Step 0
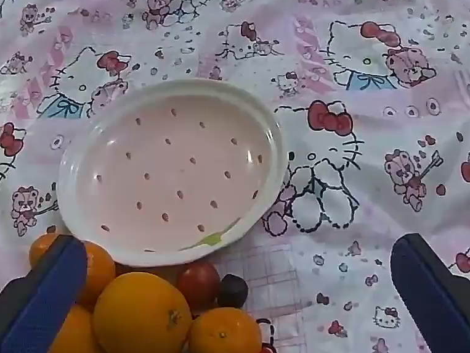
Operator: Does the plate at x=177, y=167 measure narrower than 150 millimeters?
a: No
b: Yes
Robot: a
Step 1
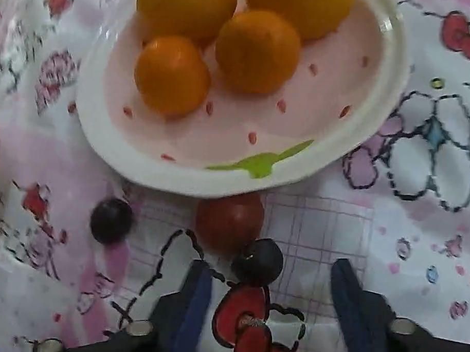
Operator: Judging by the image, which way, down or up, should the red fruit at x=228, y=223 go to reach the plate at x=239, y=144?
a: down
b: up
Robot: b
